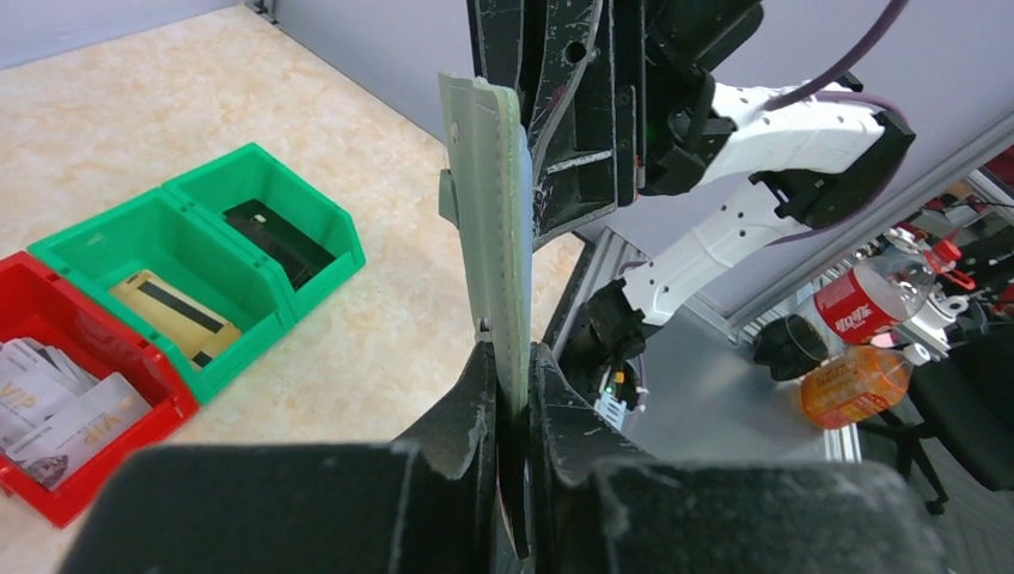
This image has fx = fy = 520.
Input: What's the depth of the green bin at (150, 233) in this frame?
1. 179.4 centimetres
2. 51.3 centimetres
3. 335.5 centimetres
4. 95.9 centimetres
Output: 2
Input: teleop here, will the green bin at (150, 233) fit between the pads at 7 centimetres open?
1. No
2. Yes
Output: 1
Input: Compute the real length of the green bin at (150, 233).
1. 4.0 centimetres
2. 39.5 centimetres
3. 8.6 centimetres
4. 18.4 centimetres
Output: 4
